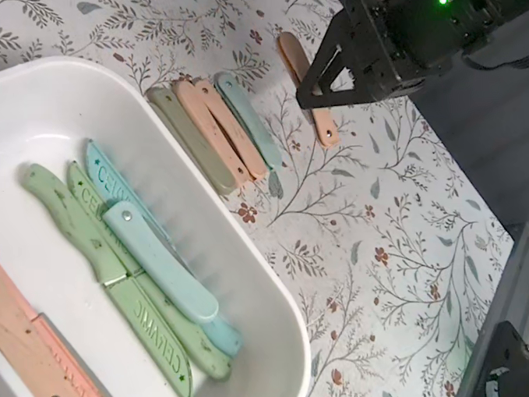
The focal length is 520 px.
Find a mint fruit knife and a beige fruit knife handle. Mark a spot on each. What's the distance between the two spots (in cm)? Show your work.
Mint fruit knife: at (79, 228), depth ≈ 33.4 cm
Beige fruit knife handle: at (188, 95), depth ≈ 44.8 cm
Offset in the image plane ≈ 11.6 cm
Depth offset = 44.8 - 33.4 = 11.4 cm
Distance = √(offset in the image plane² + depth offset²) = √(11.6² + 11.4²) = 16.3 cm
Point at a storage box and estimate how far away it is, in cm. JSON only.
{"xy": [26, 115], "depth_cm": 33.1}
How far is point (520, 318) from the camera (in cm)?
62.1
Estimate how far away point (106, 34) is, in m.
0.44
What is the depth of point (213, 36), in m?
0.52
